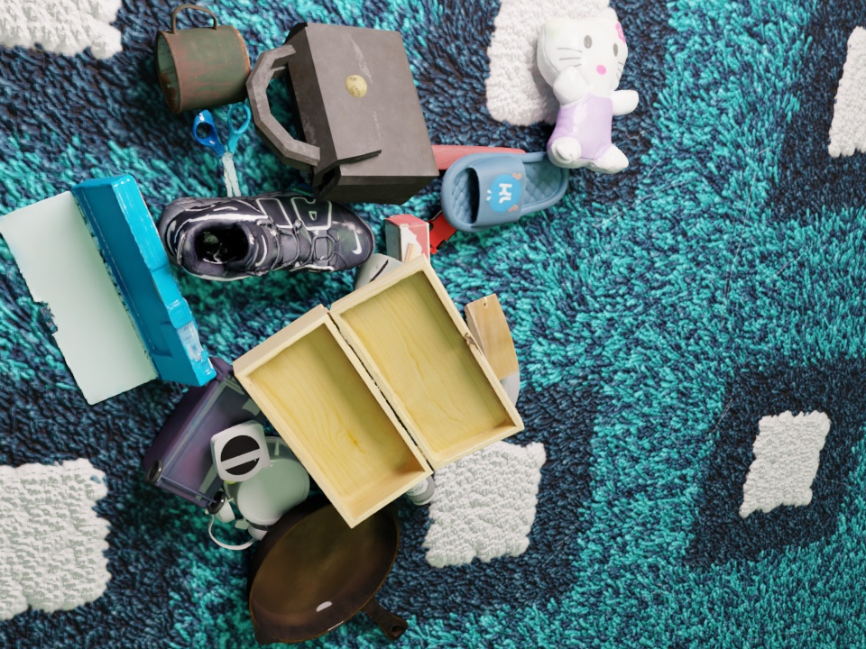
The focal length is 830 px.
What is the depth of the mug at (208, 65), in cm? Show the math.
Edge pixels: (192, 4), (192, 110)
Actual size parallel to the image plane ≈ 11.3 cm
Size in pixels = 110 - 4 = 106 px
Depth = focal length * actual size / size in pixels = 830 * 11.3 / 106 = 88.5 cm
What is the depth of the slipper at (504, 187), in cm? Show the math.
Edge pixels: (440, 201), (568, 169)
Actual size parallel to the image plane ≈ 17.1 cm
Size in pixels = sqrt((568 - 440)^2 + (201 - 169)^2) = 132 px
Depth = focal length * actual size / size in pixels = 830 * 17.1 / 132 = 107.5 cm
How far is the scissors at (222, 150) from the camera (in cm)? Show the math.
Edge pixels: (241, 103), (228, 196)
Actual size parallel to the image plane ≈ 10.6 cm
Size in pixels = sqrt((241 - 228)^2 + (196 - 103)^2) = 94 px
Depth = focal length * actual size / size in pixels = 830 * 10.6 / 94 = 93.6 cm
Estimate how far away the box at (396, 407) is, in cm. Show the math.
Edge pixels: (279, 435), (467, 324)
Actual size parallel to the image plane ≈ 25.3 cm
Size in pixels = sqrt((467 - 279)^2 + (435 - 324)^2) = 218 px
Depth = focal length * actual size / size in pixels = 830 * 25.3 / 218 = 96.3 cm
